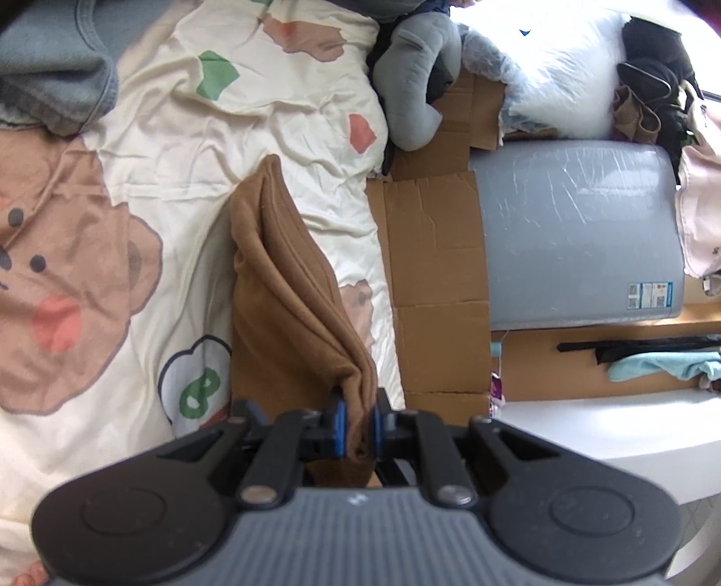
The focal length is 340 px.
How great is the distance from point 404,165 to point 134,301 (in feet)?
2.25

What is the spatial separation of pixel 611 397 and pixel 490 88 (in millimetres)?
1015

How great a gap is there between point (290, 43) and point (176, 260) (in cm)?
34.8

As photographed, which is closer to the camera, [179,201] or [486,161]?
[179,201]

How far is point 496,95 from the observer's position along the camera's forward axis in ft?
1.87

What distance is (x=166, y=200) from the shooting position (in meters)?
0.22

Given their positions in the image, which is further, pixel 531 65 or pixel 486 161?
pixel 486 161

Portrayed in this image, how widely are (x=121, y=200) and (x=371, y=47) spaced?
50.4cm

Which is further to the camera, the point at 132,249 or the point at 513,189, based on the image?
the point at 513,189

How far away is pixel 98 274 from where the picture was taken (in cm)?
16.8

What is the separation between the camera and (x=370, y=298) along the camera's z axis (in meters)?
0.58

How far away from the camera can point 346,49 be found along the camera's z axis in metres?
0.39

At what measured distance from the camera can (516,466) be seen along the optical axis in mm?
66

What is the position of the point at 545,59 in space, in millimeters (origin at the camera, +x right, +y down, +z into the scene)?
(417, -565, 475)

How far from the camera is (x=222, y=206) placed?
279mm

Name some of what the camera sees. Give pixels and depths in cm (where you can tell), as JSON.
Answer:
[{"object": "blue-grey garment", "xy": [49, 76]}, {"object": "brown garment", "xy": [280, 307], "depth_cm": 18.5}, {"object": "grey plush toy", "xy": [412, 90], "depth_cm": 45.3}, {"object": "cream bear-print bedsheet", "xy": [189, 149], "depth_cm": 23.6}]

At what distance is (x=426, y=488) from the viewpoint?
0.207 feet

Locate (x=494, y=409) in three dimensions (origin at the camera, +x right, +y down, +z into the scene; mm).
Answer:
(344, 241, 752)
